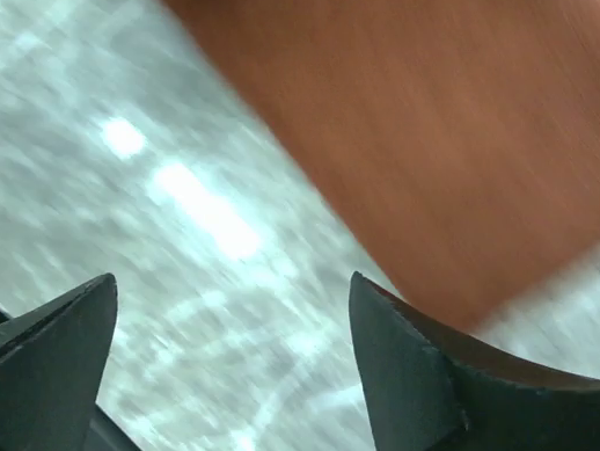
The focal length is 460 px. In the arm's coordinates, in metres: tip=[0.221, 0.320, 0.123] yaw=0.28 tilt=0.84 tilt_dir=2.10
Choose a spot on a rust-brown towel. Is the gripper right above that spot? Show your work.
Rust-brown towel: at (431, 85)
Going straight down, the gripper lands at: (292, 249)
Gap right in the picture ~ 0.070 m
Gap up in the picture ~ 0.084 m
Picture right, in the arm's axes = (cos(yaw), sin(yaw)) = (cos(0.28), sin(0.28)) = (0.961, 0.276)
Picture up, in the arm's axes = (-sin(yaw), cos(yaw)) = (-0.276, 0.961)
Move = gap right * picture right + gap up * picture up = 0.070 * (0.961, 0.276) + 0.084 * (-0.276, 0.961) = (0.044, 0.100) m
Goal = tip + move = (0.221, 0.320) + (0.044, 0.100) = (0.265, 0.420) m
Length of the move = sqrt(0.044**2 + 0.100**2) = 0.109 m
Lined up (within 0.02 m)? 0.109 >= 0.02, so no
